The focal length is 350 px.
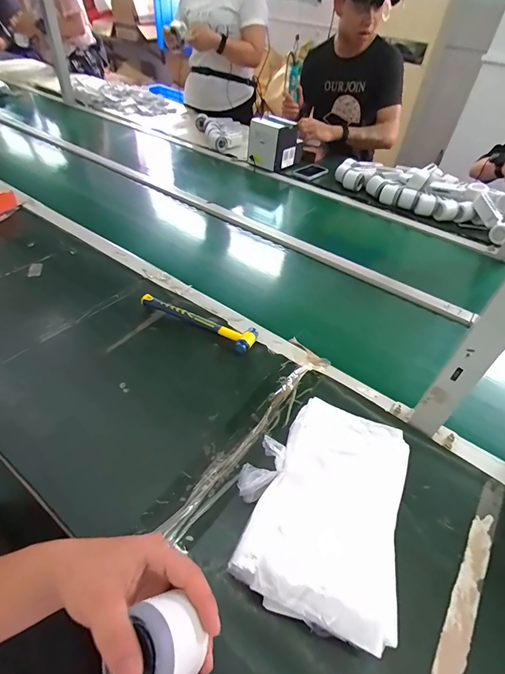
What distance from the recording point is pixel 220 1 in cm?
141.1

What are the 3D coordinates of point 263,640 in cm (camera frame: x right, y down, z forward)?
(1.2, 31.7, 36.8)

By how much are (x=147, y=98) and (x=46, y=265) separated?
1352mm

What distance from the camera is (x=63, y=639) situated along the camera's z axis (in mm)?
460

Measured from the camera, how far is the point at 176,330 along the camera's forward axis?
677 mm

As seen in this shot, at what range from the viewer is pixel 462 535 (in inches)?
17.67

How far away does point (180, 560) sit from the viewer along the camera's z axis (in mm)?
278

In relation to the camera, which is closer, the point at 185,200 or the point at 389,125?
the point at 185,200

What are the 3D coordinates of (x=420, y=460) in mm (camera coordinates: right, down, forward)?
(244, 180, 511)

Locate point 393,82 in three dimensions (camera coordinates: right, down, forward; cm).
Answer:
(54.4, -97.9, 135.1)

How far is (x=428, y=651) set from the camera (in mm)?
366

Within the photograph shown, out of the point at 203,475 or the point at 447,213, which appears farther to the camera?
the point at 447,213

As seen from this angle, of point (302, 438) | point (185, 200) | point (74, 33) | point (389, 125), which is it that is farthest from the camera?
point (74, 33)

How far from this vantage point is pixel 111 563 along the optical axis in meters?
0.271

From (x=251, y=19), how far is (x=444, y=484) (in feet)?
6.037

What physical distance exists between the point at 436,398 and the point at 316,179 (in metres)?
1.004

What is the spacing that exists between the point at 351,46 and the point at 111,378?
149.1cm

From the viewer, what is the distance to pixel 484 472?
1.655 ft

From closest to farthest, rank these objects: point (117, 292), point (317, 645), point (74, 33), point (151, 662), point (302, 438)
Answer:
point (151, 662)
point (317, 645)
point (302, 438)
point (117, 292)
point (74, 33)

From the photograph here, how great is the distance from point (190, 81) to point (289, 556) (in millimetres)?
2036

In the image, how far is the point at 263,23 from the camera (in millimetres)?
1468

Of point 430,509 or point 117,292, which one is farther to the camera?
point 117,292

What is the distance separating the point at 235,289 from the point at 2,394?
195.6 centimetres
